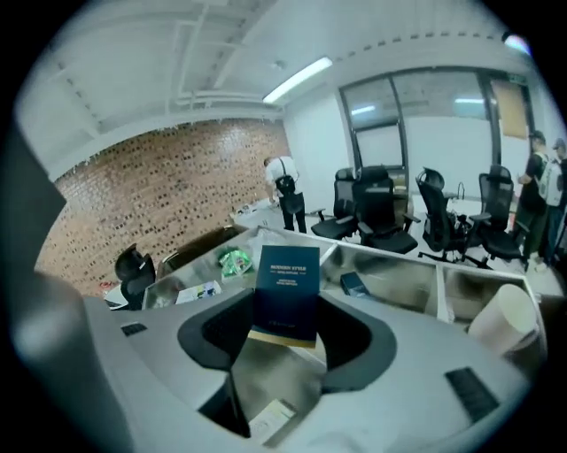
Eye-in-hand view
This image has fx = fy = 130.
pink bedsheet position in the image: No pink bedsheet in this image
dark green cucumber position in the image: Dark green cucumber not visible
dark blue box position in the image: [287, 287]
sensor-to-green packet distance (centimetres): 40
